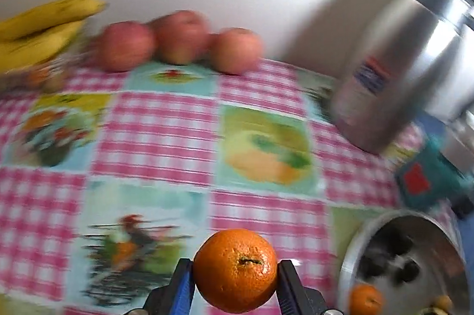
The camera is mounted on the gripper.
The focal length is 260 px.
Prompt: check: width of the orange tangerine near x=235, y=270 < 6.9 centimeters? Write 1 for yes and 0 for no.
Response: 1

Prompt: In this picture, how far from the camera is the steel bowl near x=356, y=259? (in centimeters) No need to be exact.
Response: About 22 centimeters.

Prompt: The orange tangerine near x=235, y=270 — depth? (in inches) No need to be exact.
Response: Looks like 4 inches.

